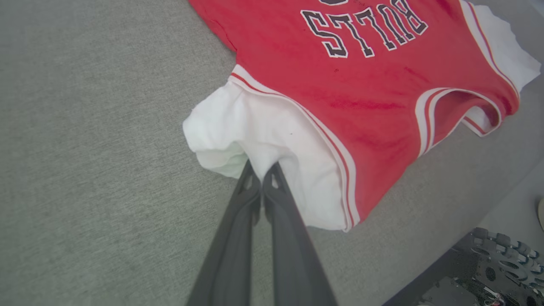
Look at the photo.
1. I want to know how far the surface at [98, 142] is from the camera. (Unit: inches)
6.1
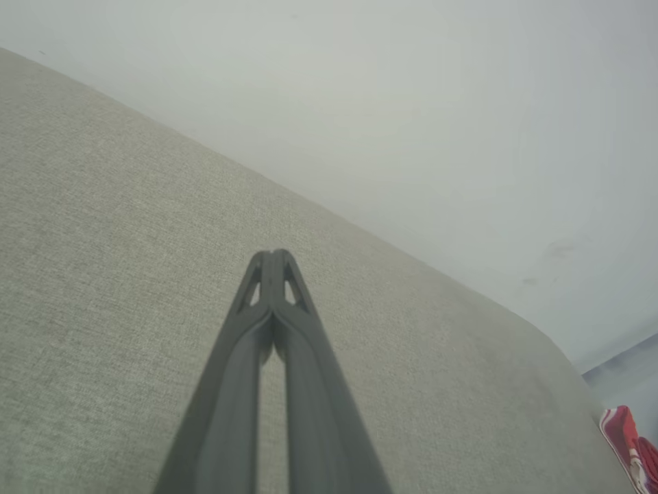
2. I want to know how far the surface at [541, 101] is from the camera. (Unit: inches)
24.0
